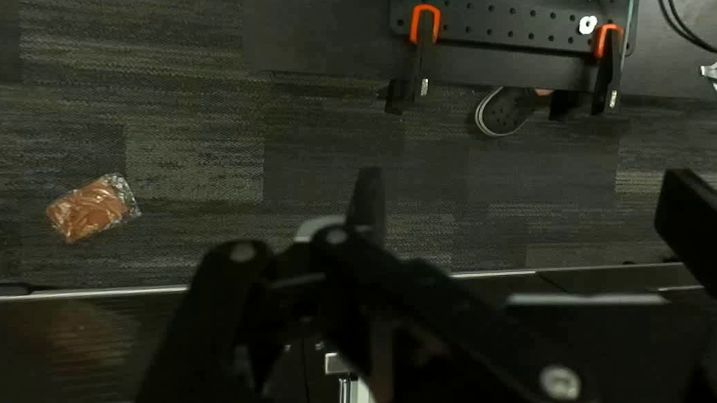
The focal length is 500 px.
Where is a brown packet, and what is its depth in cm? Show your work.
Location: (91, 211)
Endpoints: (81, 186), (103, 231)
Apparent size = sqrt((103 - 81)^2 + (231 - 186)^2) = 50 px
Actual size: about 11.4 cm
Distance from the camera = focal length * actual size / apparent size = 500 * 11.4 / 50 = 114.0 cm
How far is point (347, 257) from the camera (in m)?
0.106
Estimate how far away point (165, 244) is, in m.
1.241
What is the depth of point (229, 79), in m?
1.241
